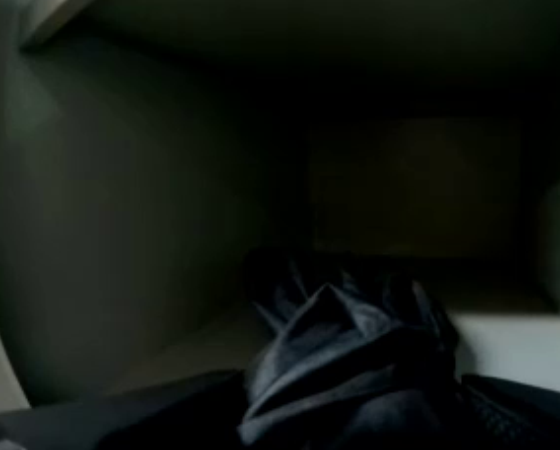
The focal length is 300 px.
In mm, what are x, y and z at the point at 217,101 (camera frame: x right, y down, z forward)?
(-56, -106, 253)

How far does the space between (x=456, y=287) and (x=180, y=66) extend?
12.53 inches

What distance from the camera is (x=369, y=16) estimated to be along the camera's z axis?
0.143m

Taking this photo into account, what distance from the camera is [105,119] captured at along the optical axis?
167mm

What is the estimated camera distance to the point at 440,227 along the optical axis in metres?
0.349

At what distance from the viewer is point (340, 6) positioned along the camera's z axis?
5.36 inches

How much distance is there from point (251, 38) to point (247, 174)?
140mm

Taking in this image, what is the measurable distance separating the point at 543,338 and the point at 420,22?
232 mm

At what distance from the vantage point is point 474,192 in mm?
318

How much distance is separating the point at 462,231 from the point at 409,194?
0.284 ft

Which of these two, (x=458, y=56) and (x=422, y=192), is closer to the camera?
(x=458, y=56)

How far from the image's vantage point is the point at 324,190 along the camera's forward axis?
16.63 inches

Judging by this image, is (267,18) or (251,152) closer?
(267,18)

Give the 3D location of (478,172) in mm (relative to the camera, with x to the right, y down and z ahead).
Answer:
(241, -67, 311)

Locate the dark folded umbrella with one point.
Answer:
[340,364]

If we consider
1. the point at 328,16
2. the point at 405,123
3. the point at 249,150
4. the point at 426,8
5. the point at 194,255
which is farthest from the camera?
the point at 405,123

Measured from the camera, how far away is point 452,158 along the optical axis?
32.5 cm

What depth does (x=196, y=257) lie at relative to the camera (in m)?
0.246
